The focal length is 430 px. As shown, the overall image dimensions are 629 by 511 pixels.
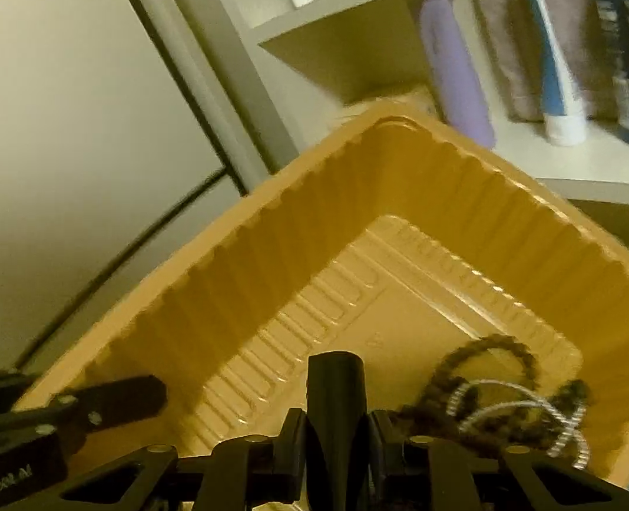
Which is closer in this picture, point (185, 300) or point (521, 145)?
point (185, 300)

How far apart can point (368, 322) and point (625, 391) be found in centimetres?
14.2

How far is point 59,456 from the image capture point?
0.376 ft

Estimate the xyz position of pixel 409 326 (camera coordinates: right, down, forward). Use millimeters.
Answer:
(51, 38, 231)

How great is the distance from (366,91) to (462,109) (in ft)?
0.41

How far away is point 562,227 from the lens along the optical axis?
20.5cm

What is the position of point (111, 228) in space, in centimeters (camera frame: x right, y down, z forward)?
(-20.2, -3.1, 40.5)

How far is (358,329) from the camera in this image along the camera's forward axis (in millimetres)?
231

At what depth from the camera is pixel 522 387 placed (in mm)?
206

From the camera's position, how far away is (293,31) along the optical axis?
30.2 cm

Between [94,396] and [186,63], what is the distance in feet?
1.24

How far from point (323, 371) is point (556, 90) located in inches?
8.32

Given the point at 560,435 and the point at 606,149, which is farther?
the point at 606,149

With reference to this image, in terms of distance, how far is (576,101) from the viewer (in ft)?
0.71

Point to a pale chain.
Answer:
[570,424]

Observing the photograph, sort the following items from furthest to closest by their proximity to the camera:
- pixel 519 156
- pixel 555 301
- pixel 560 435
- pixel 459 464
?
pixel 519 156
pixel 555 301
pixel 560 435
pixel 459 464

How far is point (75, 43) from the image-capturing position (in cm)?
35.0

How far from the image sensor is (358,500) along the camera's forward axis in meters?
0.10
